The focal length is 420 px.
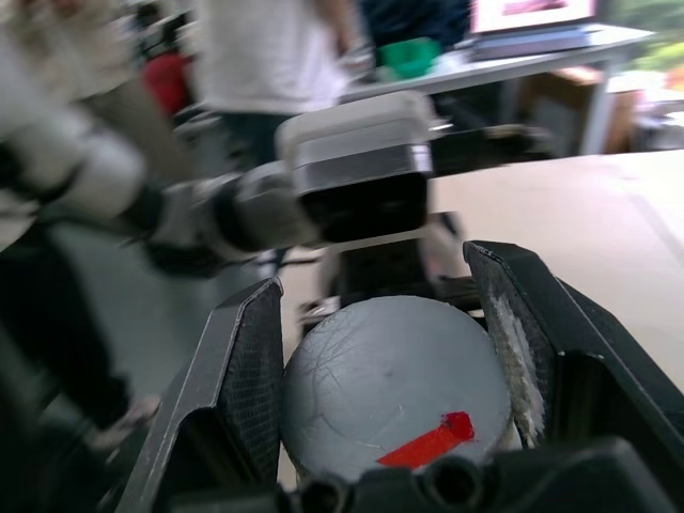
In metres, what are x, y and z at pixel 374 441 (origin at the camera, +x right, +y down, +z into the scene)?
(0.007, 0.036, 0.080)

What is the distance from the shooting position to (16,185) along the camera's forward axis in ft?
0.865

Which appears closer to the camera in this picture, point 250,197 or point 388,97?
point 388,97

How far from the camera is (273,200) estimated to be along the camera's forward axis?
0.960ft

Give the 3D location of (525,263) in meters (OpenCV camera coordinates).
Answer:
(0.036, 0.002, 0.080)

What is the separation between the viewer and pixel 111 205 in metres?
0.299

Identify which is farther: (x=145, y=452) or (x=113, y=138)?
(x=113, y=138)

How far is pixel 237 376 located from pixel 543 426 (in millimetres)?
51

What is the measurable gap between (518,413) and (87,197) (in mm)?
302

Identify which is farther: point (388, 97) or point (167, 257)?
point (167, 257)

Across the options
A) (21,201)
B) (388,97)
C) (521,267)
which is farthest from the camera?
(21,201)

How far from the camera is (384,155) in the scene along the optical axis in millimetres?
132

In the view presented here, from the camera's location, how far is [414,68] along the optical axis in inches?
44.72

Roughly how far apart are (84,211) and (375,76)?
1075mm

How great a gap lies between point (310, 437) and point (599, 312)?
0.187 feet

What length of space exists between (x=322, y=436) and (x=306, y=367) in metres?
0.017

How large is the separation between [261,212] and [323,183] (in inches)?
6.76

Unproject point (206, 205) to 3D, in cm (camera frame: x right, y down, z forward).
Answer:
(-9.8, -3.8, 32.1)

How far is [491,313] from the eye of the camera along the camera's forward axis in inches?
3.54

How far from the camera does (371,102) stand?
0.453 feet

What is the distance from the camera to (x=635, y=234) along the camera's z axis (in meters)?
0.426

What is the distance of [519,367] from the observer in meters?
0.073

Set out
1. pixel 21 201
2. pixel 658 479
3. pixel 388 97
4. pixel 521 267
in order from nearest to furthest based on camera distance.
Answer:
pixel 658 479
pixel 521 267
pixel 388 97
pixel 21 201
